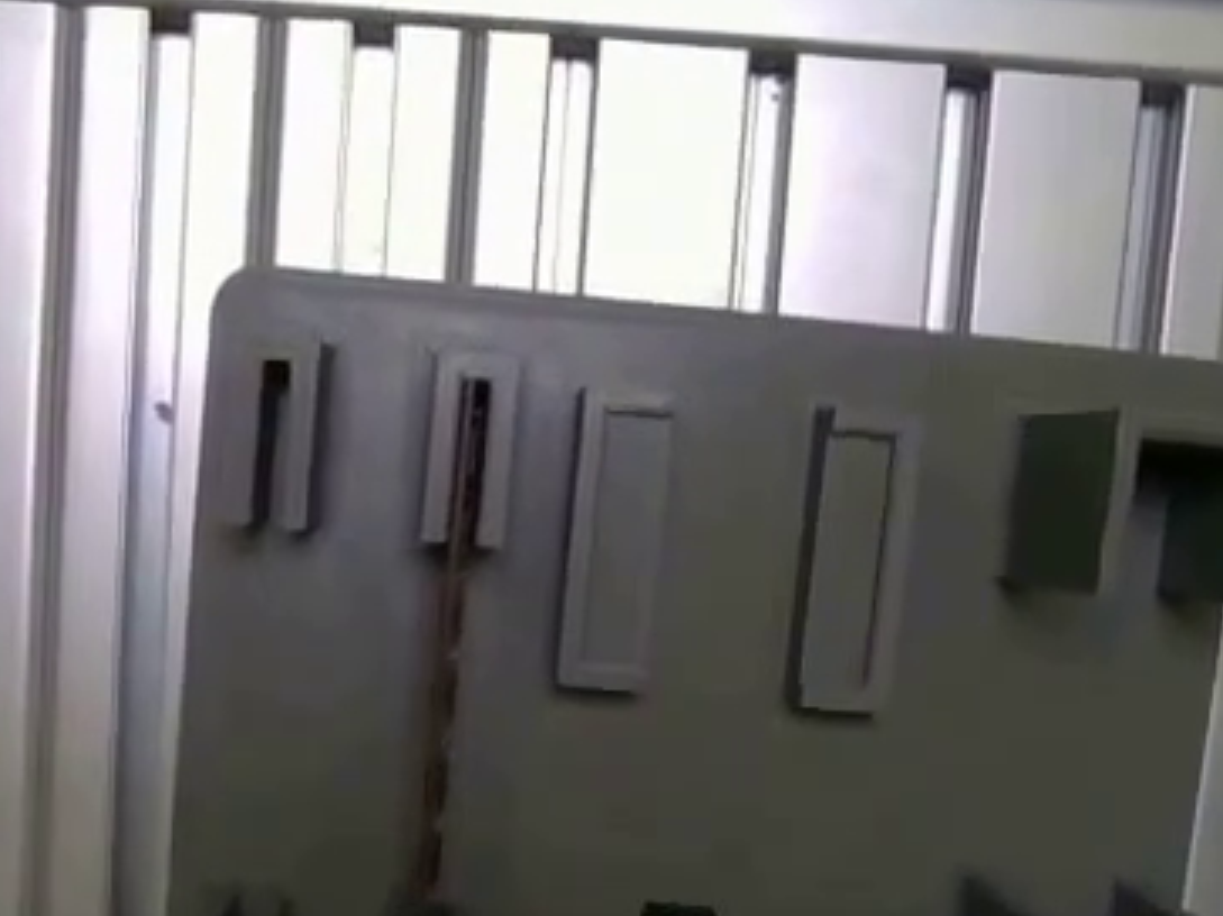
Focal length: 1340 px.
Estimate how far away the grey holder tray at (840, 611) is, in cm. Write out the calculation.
True size ~ 20.4 cm
Edges: (182, 754), (1185, 851)
Apparent size = sqrt((1185 - 182)**2 + (851 - 754)**2) = 1008 px
Depth = focal length * true size / apparent size = 1340 * 20.4 / 1008 = 27.1 cm
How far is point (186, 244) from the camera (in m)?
0.26
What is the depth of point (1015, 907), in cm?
25.0
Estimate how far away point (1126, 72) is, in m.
0.26
